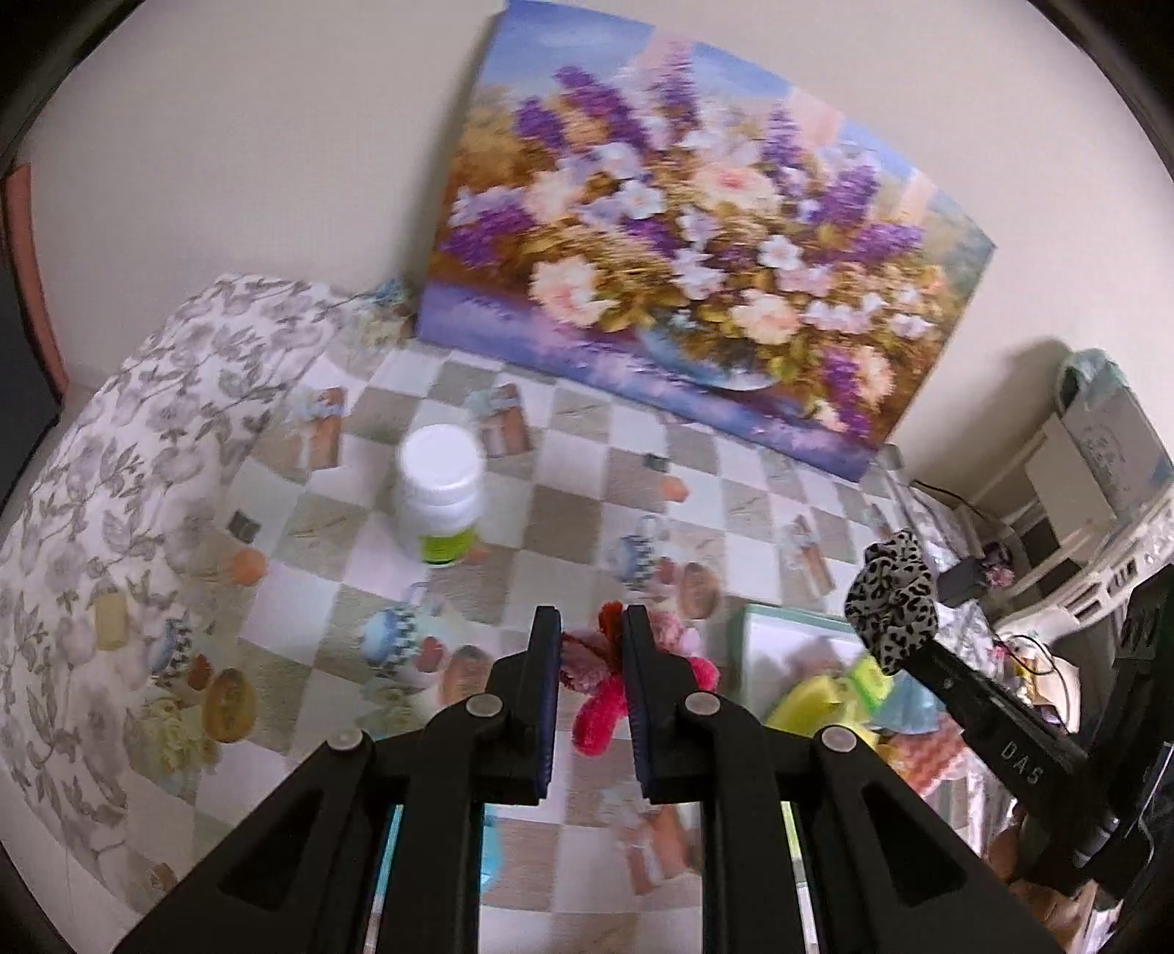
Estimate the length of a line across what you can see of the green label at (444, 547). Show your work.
True span ≈ 3.8 cm
Endpoints: (420, 552), (473, 542)
Span in the image = √((473 − 420)² + (552 − 542)²) = 54 px
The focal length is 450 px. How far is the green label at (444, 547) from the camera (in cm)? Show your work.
Depth = focal length × true span ÷ span in the image = 450 × 3.8 ÷ 54 = 31.7 cm
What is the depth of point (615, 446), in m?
0.446
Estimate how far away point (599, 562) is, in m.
0.368
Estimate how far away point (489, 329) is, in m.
0.450
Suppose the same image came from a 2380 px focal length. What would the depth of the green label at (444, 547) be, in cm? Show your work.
Depth = focal length × true span ÷ span in the image = 2380 × 3.8 ÷ 54 = 167.5 cm
